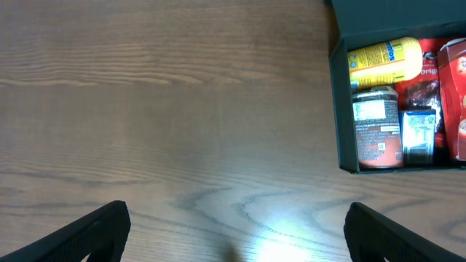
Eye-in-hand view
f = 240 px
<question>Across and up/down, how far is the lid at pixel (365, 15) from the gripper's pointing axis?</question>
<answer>right 0.176 meters, up 0.073 meters</answer>
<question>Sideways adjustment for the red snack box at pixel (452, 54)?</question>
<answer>right 0.266 meters</answer>
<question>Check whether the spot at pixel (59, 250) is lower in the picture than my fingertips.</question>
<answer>yes</answer>
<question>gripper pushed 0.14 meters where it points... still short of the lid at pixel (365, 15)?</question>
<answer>yes</answer>
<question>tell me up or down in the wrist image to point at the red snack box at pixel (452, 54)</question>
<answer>up</answer>
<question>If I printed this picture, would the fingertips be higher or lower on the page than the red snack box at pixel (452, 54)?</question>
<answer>lower</answer>
